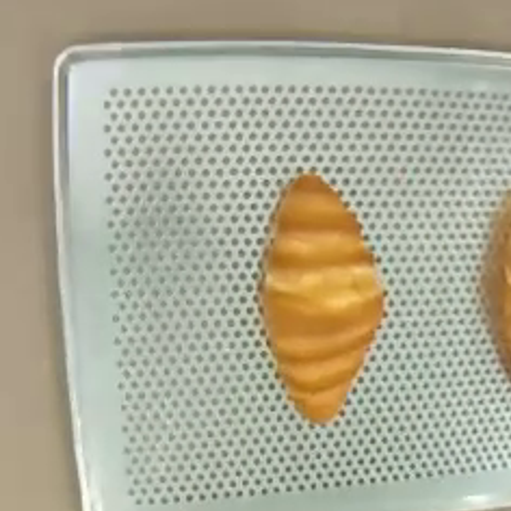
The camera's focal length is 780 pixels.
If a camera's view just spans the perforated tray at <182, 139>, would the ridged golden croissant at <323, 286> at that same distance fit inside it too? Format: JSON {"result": "yes"}
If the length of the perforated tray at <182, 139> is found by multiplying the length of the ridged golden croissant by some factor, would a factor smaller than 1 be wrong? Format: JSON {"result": "yes"}
